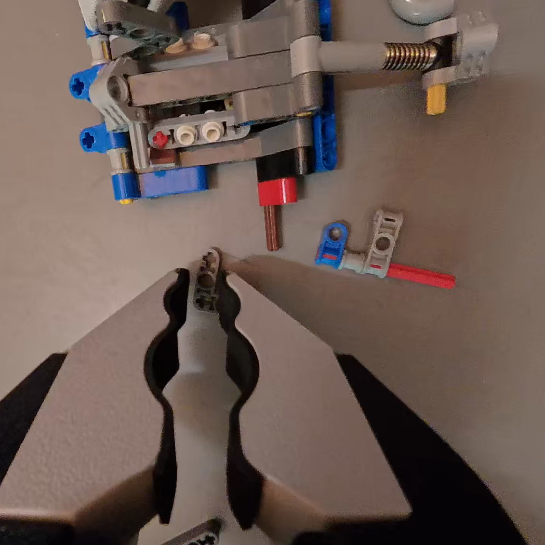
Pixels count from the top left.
Q1. Is it the spot at (91, 317) or the sprung shaft at (408, 56) that's closer to the camera?
A1. The sprung shaft at (408, 56)

Q2. what is distance of the small dark grey connector at (205, 286) to the camera
A2. 15.8 cm

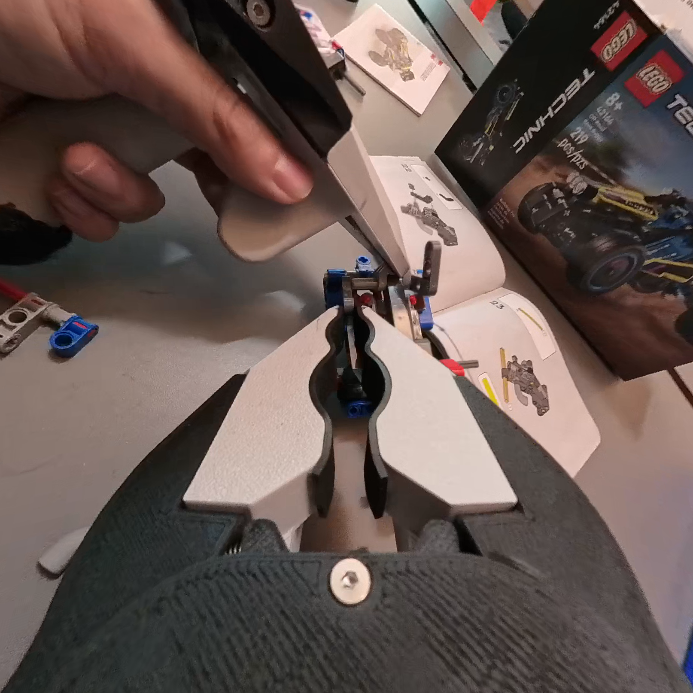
Q3. Is it the grey table at (94, 419) or the toy set box at (633, 205) that's closer to the camera?
A3. The grey table

Q4. what is distance of the small leaflet at (393, 58) to the camera
A4. 34.5 cm

